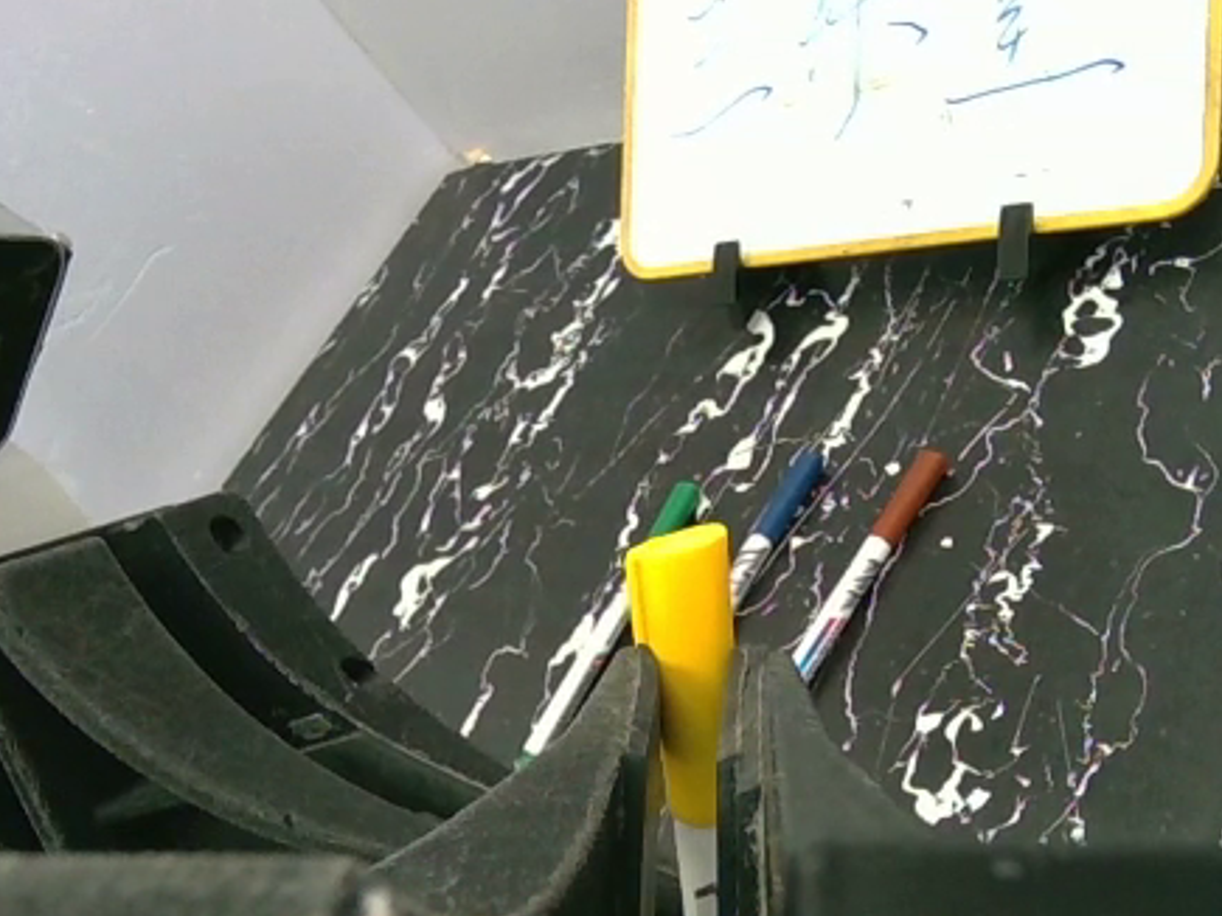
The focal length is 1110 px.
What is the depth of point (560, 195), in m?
0.737
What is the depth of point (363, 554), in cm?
60.2
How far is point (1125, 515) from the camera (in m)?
0.382
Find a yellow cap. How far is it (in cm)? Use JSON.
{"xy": [678, 577], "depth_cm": 13.9}
